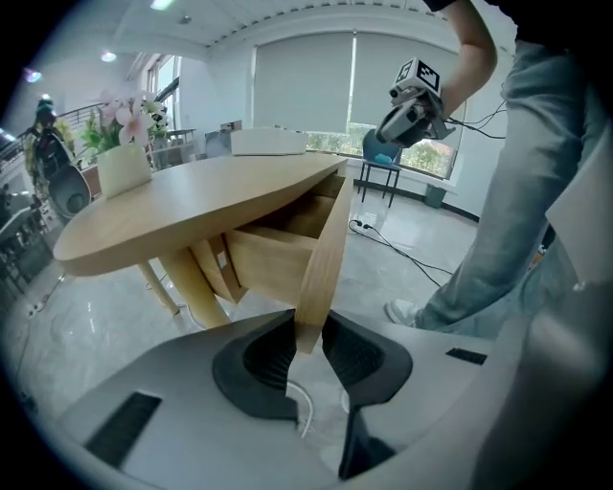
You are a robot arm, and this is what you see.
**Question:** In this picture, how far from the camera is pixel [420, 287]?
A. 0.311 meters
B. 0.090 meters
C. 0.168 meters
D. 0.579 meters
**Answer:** D.

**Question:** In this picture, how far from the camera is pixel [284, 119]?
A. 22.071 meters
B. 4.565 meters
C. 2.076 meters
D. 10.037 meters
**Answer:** C.

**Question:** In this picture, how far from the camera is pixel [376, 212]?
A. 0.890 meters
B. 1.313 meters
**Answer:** B.

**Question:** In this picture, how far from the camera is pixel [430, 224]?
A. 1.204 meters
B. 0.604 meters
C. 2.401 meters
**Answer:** A.

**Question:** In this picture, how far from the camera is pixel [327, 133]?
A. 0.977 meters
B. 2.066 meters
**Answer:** B.

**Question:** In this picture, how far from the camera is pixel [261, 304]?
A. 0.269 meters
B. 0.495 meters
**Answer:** B.

